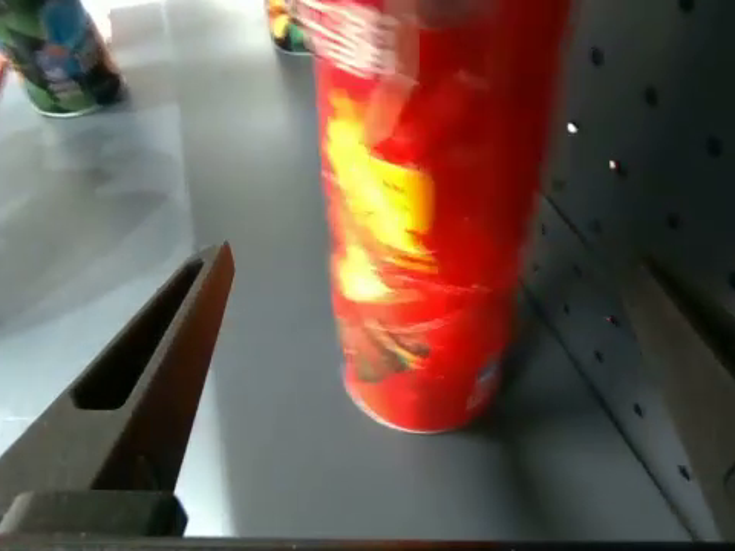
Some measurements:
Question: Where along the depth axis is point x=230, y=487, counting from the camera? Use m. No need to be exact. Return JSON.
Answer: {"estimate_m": 0.21}

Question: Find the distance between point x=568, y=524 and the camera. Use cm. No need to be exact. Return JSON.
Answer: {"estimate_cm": 18}

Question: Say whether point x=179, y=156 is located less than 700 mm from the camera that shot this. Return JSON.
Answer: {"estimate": true}

